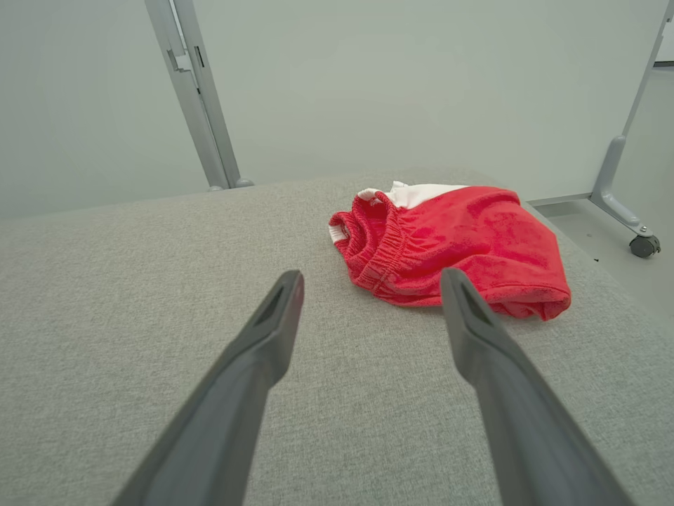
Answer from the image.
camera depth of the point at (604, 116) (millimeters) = 760
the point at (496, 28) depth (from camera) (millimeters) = 632
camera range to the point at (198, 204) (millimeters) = 420
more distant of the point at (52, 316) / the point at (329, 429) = point at (52, 316)
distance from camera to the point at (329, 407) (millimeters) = 200
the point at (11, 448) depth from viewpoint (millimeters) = 197
